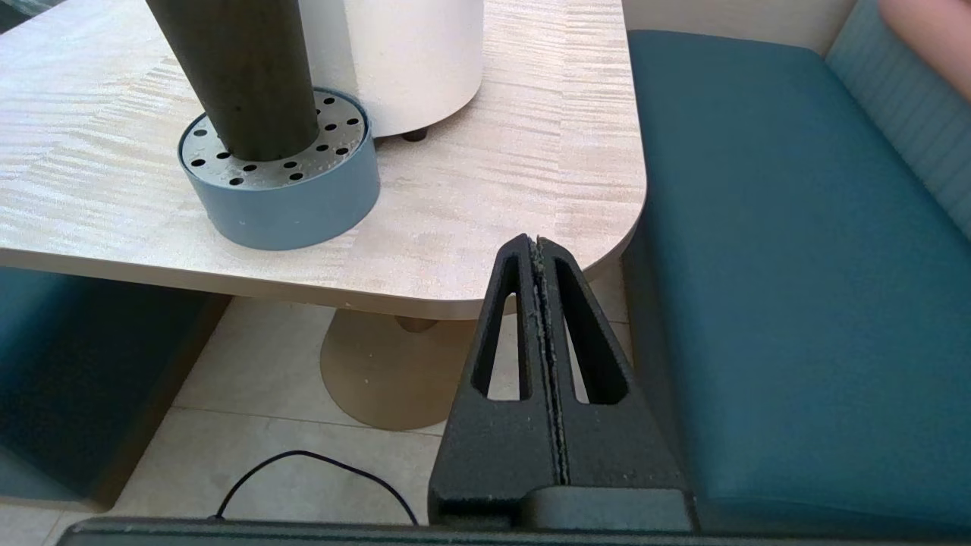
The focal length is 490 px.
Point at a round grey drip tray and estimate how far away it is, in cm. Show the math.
Position in the image: (284, 203)
Edge pixels: (197, 193), (375, 153)
Apparent size = sqrt((375 - 197)^2 + (193 - 153)^2) = 182 px
Real size ≈ 11.1 cm
Depth = focal length * real size / apparent size = 490 * 11.1 / 182 = 29.9 cm
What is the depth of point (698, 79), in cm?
111.7
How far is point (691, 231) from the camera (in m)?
0.79
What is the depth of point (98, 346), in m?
0.79
